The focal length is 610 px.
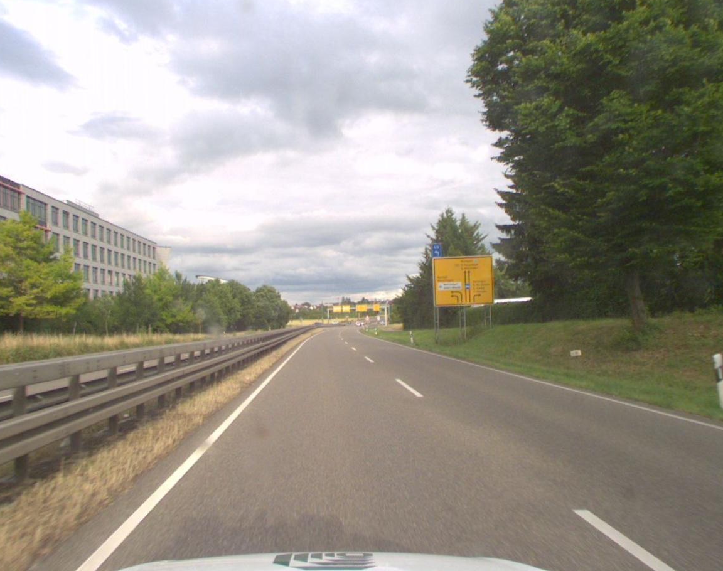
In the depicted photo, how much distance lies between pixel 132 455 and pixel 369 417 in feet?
13.6

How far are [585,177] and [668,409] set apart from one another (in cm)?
1298

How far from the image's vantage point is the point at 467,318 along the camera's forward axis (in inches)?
2643

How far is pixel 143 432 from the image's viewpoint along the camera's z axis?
26.6ft

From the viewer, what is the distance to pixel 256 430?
8.60 metres

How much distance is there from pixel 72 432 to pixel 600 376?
15.4m

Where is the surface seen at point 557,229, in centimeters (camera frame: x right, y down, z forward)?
(690, -189, 2250)

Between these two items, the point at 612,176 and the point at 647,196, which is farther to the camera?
the point at 612,176

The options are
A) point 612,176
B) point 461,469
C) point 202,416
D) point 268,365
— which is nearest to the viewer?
point 461,469

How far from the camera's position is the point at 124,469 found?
596cm

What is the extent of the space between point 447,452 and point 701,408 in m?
5.82

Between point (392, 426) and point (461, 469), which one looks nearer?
point (461, 469)

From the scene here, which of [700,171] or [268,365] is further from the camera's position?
[268,365]

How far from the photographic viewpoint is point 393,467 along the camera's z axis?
6365mm

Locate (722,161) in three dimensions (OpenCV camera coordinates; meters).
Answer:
(9.38, -3.15, 16.98)

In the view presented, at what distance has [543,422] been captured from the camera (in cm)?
934

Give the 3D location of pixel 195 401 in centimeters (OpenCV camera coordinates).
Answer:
(-327, 225, 1158)

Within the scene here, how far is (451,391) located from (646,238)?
8.64 meters

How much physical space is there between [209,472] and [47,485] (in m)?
1.57

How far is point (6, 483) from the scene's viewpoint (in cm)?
546

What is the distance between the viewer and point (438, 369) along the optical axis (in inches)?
779

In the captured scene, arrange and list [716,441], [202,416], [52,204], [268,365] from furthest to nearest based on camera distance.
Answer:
[52,204] > [268,365] > [202,416] > [716,441]

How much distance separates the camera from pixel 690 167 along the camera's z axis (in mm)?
16765
